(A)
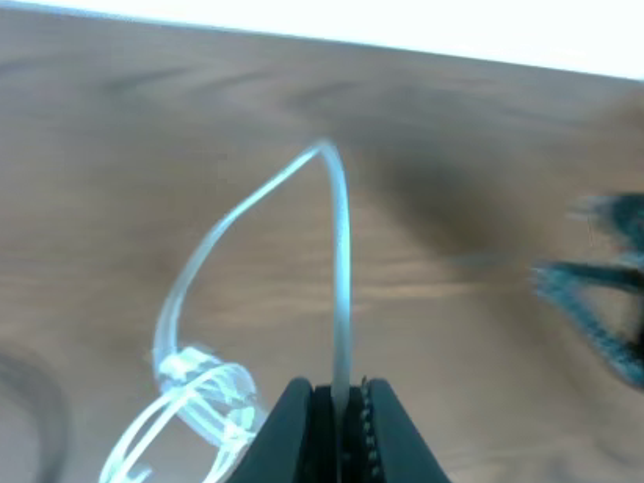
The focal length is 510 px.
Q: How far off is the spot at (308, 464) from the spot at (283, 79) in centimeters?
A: approx 57.7 centimetres
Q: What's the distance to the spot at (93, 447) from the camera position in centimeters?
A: The camera is 39.8 centimetres from the spot at (93, 447).
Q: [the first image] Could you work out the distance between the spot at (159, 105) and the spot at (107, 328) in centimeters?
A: About 23.4 centimetres.
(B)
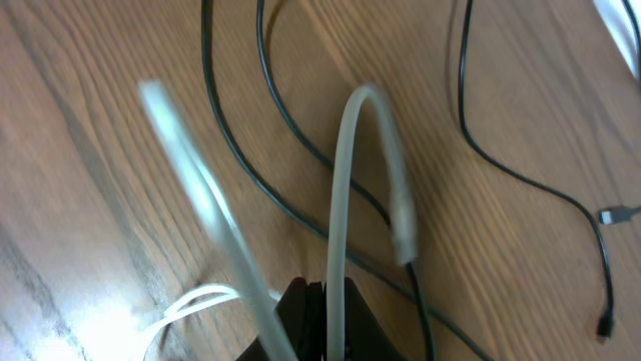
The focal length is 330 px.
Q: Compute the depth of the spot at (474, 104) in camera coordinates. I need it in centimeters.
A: 30.5 centimetres, roughly.
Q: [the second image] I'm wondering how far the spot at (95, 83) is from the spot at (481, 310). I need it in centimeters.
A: Just about 33.7 centimetres.
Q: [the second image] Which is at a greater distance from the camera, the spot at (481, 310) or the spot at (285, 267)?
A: My answer is the spot at (481, 310).
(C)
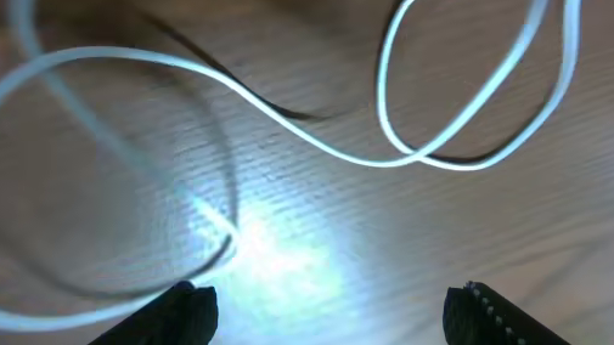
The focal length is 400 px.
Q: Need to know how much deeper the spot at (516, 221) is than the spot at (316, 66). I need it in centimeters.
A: Estimated 5.7 centimetres.
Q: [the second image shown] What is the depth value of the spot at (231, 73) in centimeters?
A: That's 24.1 centimetres.
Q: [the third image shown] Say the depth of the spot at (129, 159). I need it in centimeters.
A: Its depth is about 15.6 centimetres.
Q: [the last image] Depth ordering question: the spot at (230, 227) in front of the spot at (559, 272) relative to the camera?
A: yes
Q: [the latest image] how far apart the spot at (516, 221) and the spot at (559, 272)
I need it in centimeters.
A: Best guess: 6.1 centimetres.
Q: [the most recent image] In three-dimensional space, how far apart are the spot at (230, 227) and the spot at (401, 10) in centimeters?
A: About 11.7 centimetres apart.
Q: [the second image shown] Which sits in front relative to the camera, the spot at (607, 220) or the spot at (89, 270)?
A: The spot at (89, 270) is the nearer one.
